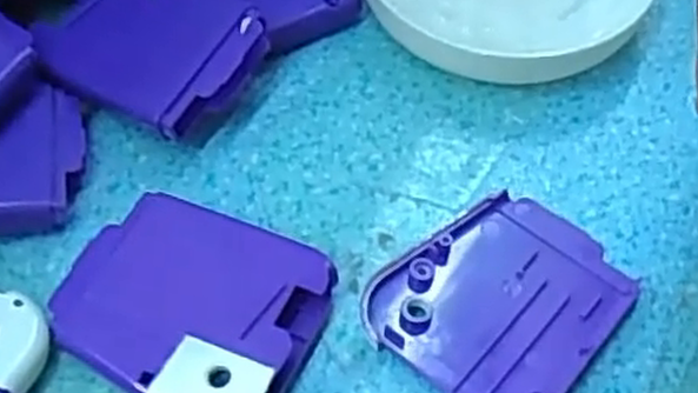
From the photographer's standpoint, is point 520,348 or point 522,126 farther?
point 522,126

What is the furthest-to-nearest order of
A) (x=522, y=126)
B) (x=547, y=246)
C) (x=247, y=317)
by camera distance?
(x=522, y=126), (x=547, y=246), (x=247, y=317)

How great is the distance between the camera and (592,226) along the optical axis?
9.60 inches

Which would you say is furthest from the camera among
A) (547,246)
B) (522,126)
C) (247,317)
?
(522,126)

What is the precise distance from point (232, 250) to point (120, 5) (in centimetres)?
8.6

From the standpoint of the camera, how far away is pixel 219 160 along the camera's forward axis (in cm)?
25.8

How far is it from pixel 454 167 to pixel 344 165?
31 millimetres

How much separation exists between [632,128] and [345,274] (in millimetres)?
96

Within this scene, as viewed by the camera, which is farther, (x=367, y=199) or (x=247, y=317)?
(x=367, y=199)

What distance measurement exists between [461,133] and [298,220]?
0.054 meters

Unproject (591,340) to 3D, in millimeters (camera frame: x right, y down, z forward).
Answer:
(60, 36, 221)

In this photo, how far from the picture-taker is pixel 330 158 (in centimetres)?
25.7

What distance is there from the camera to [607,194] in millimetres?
250

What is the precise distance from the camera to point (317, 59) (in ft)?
0.911

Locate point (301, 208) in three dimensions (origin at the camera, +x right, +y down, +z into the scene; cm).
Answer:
(-1.3, 0.3, 24.8)

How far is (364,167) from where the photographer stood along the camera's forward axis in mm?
255

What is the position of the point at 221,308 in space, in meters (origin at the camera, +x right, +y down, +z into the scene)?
(-0.030, 0.027, 0.218)

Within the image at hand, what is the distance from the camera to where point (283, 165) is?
0.256 meters

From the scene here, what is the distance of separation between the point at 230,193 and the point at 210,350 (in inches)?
2.12

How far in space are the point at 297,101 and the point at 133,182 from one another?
0.170ft

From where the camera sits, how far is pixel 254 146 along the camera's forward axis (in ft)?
0.853

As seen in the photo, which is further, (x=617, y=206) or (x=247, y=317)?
(x=617, y=206)

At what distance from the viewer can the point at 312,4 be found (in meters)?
0.274
